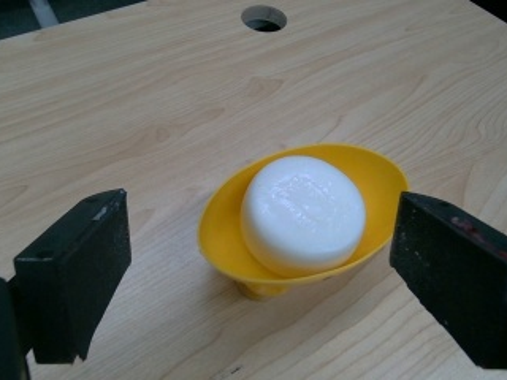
required jaw opening for the round white soap bar ... 61 mm
closer to viewer the yellow bowl vs the round white soap bar ... The round white soap bar
